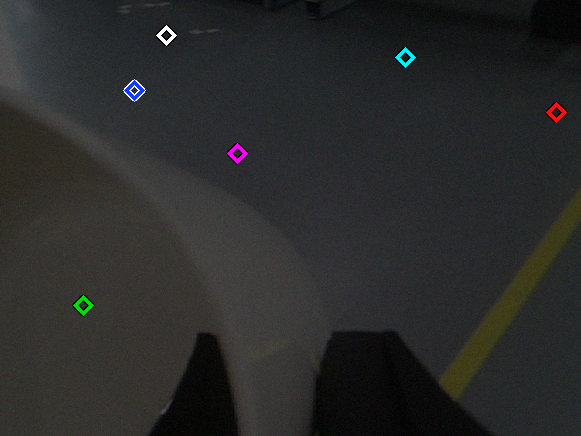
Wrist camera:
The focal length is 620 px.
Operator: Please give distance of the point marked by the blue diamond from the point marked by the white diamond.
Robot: 0.59 meters
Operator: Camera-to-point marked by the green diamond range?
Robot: 0.17 meters
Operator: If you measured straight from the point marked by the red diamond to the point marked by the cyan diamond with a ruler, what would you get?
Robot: 0.71 meters
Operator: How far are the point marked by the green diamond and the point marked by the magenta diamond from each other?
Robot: 1.94 meters
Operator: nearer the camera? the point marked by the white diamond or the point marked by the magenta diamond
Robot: The point marked by the magenta diamond
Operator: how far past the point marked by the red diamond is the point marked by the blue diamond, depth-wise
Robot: 0.35 meters
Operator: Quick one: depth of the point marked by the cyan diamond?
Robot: 2.64 meters
